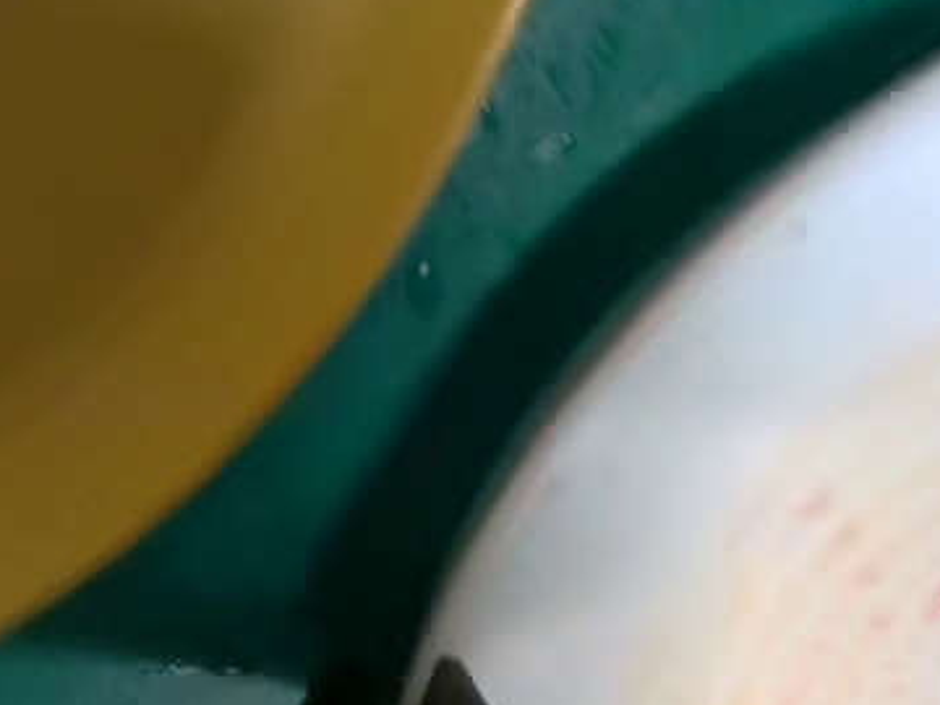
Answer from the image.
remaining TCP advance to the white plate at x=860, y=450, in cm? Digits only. 2.0
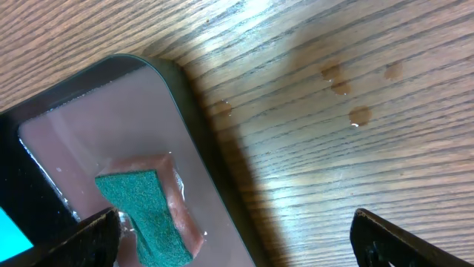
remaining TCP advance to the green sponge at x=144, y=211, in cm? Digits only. 6.7
